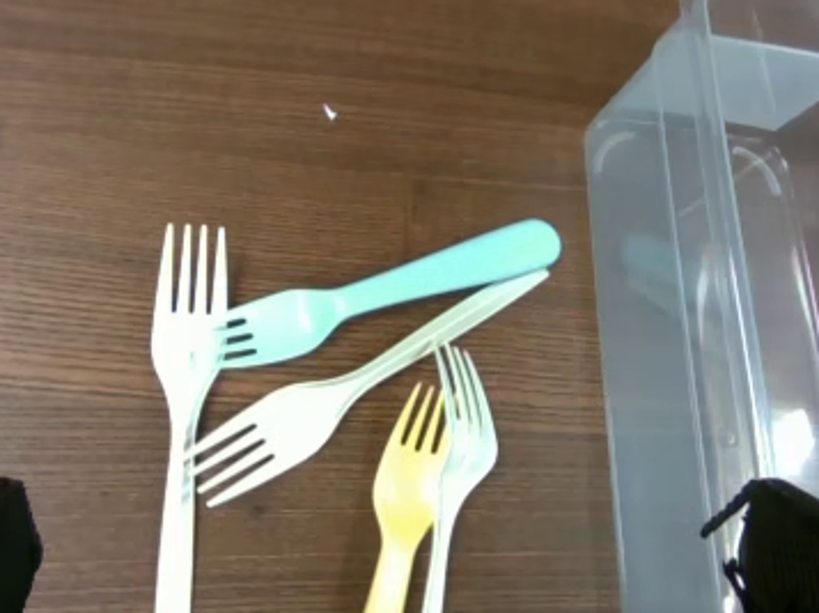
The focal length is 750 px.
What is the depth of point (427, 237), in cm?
31.3
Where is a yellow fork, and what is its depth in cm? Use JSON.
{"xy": [407, 478], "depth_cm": 27.5}
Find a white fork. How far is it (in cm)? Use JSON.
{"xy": [184, 338], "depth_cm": 27.3}
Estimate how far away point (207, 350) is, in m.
0.273
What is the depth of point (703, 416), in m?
0.242
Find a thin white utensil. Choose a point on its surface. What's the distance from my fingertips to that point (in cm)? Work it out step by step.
Where the fingertips would meet: at (379, 515), depth ~ 9.5 cm
Thin white utensil: at (269, 437), depth ~ 26.9 cm
Ahead = object depth - fingertip depth = 26.9 - 9.5 = 17.4 cm
Right of the fingertips ~ -4.1 cm
Down from the fingertips ~ 3.3 cm
Straight-line distance = sqrt(ahead**2 + right**2 + down**2) = sqrt(17.4**2 + (-4.1)**2 + 3.3**2) = 18.2 cm
